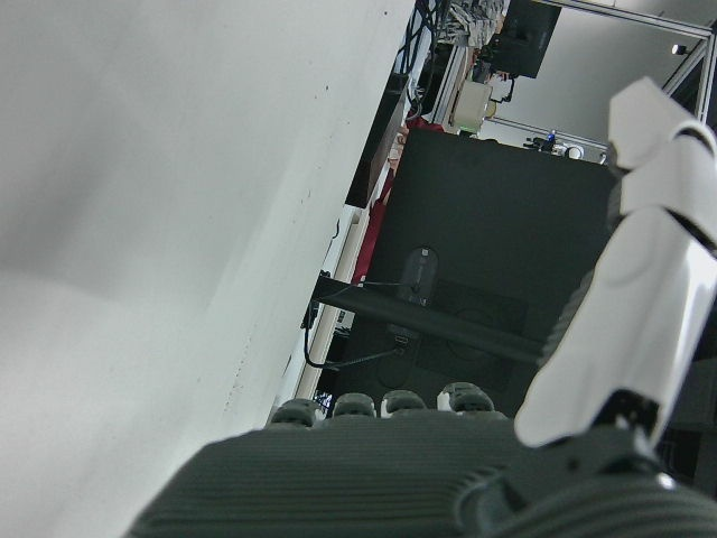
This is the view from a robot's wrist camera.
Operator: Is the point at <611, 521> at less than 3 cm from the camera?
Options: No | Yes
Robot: No
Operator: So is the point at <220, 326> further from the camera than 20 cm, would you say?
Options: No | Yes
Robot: Yes
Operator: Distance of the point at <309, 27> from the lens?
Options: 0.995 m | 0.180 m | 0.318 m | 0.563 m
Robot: 0.318 m
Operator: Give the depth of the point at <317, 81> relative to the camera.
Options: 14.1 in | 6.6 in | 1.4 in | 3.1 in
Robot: 14.1 in
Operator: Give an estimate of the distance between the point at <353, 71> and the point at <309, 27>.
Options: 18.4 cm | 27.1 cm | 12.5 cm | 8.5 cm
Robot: 12.5 cm
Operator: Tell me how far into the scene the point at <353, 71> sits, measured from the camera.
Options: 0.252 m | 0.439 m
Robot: 0.439 m
